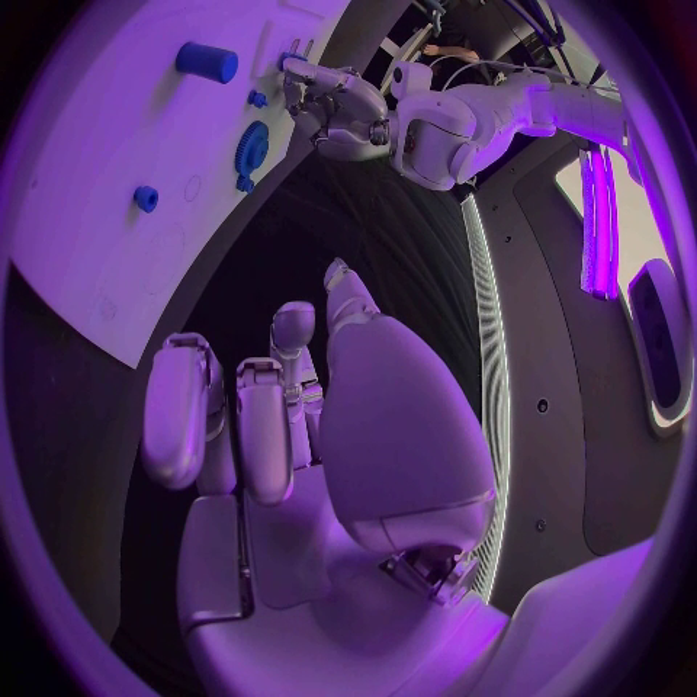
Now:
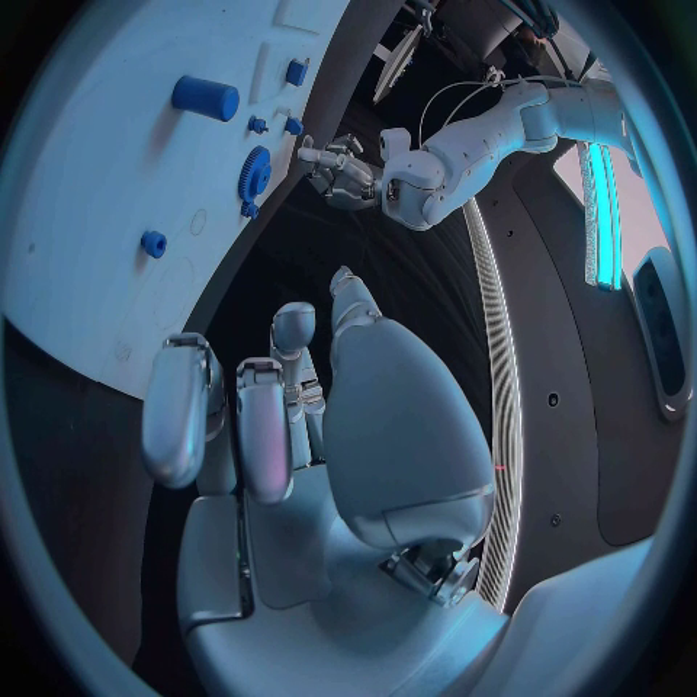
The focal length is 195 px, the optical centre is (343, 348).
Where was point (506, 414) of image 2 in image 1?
[495, 418]
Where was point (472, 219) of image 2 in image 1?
[471, 223]
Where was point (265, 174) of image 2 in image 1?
[262, 149]
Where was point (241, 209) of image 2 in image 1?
[237, 183]
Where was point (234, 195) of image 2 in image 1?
[230, 166]
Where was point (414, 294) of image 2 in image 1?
[409, 289]
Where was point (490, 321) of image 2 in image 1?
[483, 324]
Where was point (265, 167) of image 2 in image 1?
[262, 142]
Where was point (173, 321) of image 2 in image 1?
[161, 287]
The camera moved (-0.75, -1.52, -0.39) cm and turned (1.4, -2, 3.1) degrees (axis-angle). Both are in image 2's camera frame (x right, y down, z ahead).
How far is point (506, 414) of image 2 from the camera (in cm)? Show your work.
Match in image 1: (495, 418)
Lens distortion: too large to triangulate
Depth ≈ 107.4 cm
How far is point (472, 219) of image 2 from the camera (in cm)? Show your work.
Match in image 1: (471, 223)
Lens distortion: too large to triangulate
Depth ≈ 197.7 cm
